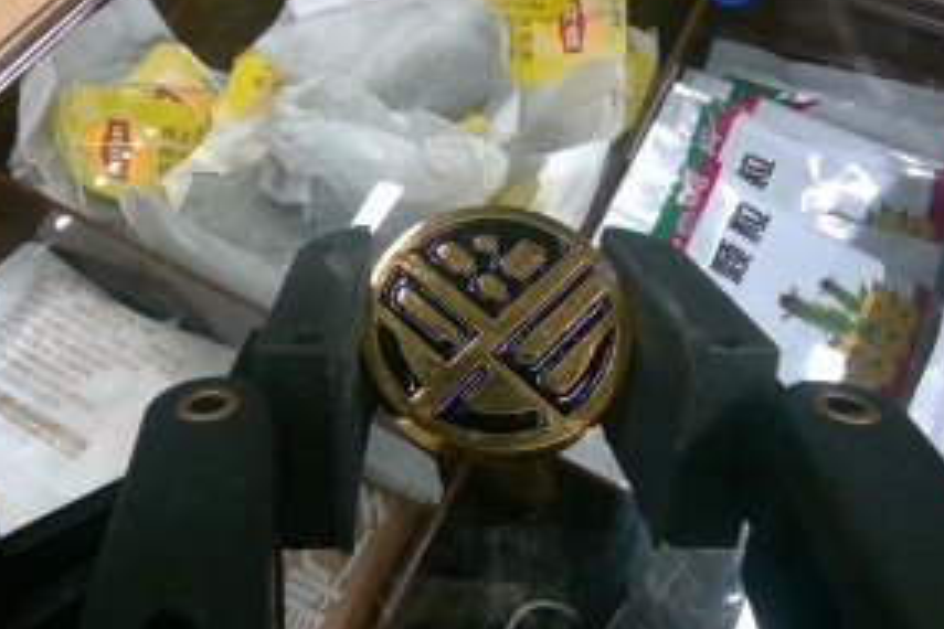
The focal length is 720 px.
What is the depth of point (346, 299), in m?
0.081
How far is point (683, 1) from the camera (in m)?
0.177
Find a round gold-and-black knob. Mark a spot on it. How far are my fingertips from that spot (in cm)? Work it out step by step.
Where the fingertips would meet: pixel (478, 313), depth ≈ 11.4 cm
Round gold-and-black knob: pixel (495, 326), depth ≈ 7.8 cm
Ahead = object depth − fingertip depth = 7.8 − 11.4 = -3.6 cm
Right of the fingertips ≈ -0.1 cm
Down from the fingertips ≈ -0.1 cm
Straight-line distance = √(ahead² + right² + down²) = √((-3.6)² + (-0.1)² + (-0.1)²) = 3.6 cm
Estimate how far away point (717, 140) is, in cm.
16.3
